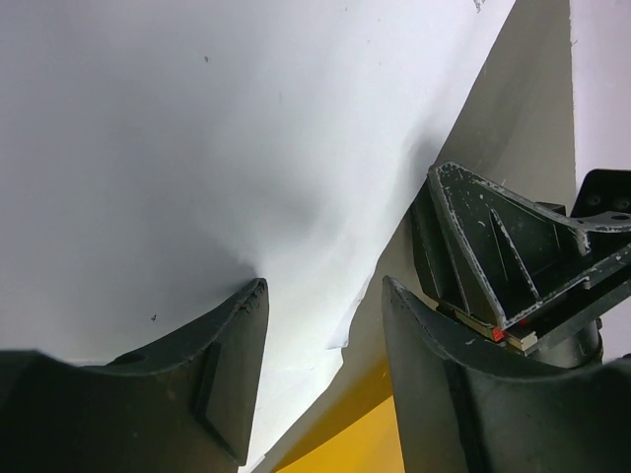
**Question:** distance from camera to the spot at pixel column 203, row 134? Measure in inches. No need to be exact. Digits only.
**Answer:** 4

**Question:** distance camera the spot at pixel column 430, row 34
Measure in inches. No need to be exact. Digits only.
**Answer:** 6

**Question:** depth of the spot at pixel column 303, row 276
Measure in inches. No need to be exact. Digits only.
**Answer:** 6

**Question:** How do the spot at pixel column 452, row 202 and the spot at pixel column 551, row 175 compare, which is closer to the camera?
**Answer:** spot at pixel column 452, row 202

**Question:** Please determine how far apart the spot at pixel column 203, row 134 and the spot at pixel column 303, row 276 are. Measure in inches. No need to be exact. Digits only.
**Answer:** 3

